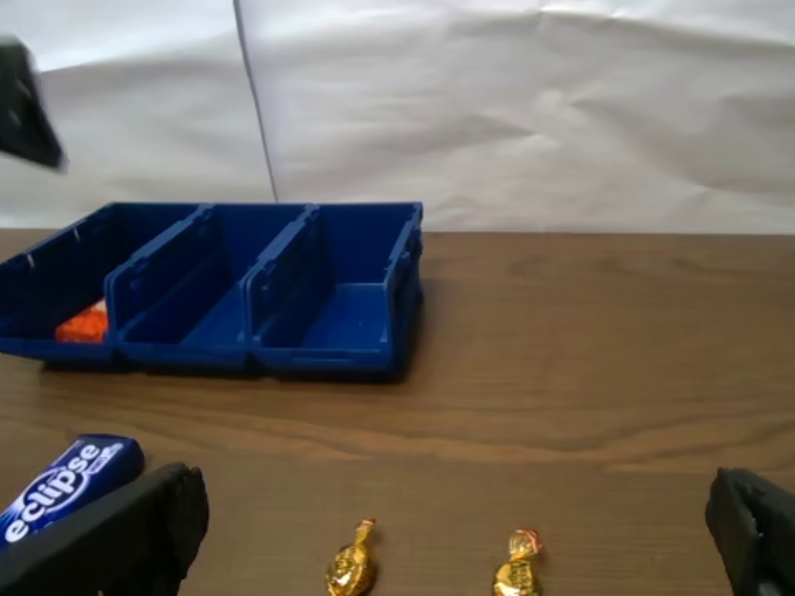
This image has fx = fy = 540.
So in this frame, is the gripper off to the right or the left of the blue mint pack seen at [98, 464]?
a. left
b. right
b. right

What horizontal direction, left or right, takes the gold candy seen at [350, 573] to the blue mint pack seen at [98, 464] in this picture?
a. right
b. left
b. left

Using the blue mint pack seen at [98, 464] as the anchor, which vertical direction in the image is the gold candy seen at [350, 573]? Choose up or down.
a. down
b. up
a. down

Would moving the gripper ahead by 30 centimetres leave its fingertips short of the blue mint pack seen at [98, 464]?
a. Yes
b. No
b. No

